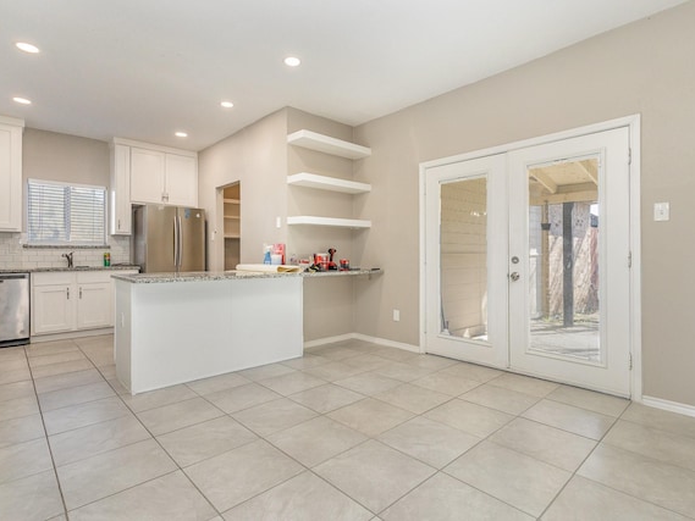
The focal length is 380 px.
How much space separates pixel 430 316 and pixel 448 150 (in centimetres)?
174

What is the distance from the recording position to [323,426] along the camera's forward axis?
2384 mm

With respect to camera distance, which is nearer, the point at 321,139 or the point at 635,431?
the point at 635,431

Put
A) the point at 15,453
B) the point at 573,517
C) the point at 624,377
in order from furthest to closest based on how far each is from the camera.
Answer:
the point at 624,377, the point at 15,453, the point at 573,517

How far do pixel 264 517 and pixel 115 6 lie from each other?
3199 mm

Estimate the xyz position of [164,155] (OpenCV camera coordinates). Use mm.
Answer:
(-2760, -1584, 5813)

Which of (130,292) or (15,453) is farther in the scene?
(130,292)

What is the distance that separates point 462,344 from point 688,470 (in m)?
2.03

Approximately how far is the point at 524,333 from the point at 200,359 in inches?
112

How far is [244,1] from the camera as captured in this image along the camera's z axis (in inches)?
101

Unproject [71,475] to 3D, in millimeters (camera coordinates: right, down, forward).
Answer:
(-1333, 1039, 1867)

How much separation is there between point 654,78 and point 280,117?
11.1 ft

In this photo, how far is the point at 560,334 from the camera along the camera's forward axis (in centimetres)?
317

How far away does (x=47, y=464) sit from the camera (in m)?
1.97

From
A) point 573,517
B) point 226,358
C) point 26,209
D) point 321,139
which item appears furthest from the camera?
point 26,209

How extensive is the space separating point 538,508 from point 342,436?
3.45 feet

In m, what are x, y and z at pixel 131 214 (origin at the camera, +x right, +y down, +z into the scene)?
(-3.11, -0.67, 5.55)

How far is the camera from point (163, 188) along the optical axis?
5.78m

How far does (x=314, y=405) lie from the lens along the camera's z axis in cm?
271

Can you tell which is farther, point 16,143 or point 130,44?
point 16,143

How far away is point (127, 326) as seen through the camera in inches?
120

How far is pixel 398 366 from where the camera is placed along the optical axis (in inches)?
145

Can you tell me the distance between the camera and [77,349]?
14.5 ft
